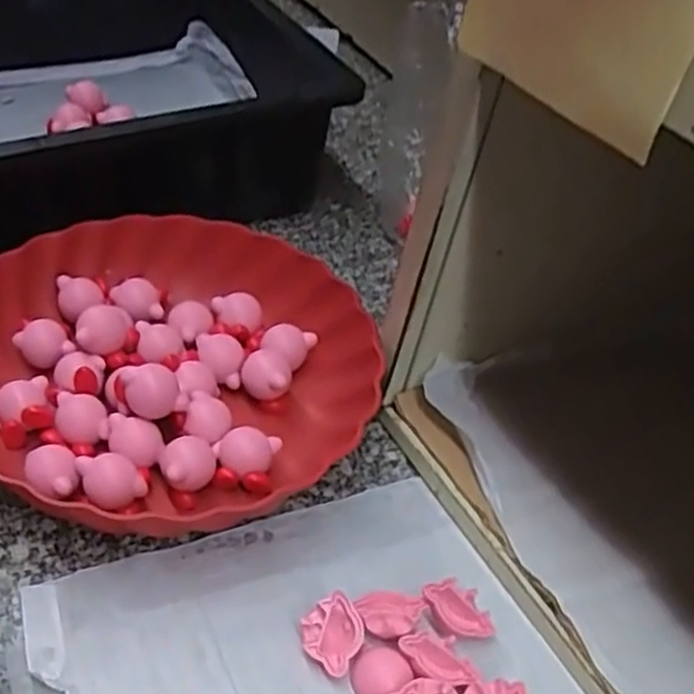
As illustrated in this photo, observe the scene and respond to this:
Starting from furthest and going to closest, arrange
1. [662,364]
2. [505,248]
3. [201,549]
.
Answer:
[662,364] > [505,248] > [201,549]

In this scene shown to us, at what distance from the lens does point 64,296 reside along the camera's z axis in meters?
0.48

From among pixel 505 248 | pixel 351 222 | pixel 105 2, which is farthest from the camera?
pixel 105 2

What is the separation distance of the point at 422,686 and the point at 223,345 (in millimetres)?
234

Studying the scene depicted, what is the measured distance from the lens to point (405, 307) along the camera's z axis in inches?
16.42

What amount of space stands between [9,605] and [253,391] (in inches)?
7.42

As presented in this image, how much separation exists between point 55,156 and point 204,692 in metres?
0.34

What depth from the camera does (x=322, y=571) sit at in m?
0.38

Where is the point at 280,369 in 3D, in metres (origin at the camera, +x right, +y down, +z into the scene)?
(-0.040, 0.016, 0.443)

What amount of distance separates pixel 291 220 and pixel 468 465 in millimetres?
286

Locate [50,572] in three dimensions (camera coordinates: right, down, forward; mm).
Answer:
(-148, 112, 348)

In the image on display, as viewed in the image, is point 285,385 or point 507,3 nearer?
point 507,3

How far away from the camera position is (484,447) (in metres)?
0.43

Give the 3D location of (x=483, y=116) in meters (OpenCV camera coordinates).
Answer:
(0.051, -0.088, 0.358)

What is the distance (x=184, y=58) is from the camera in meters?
0.81

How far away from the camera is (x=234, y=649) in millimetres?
332

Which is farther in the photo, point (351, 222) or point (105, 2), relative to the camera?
point (105, 2)

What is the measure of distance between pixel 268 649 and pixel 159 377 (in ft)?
0.51

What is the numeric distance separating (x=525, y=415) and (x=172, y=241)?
0.25m

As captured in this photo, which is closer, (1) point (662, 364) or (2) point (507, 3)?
(2) point (507, 3)

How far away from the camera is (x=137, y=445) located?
0.39m

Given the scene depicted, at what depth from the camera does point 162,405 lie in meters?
0.40

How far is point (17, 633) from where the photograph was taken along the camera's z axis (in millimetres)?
317
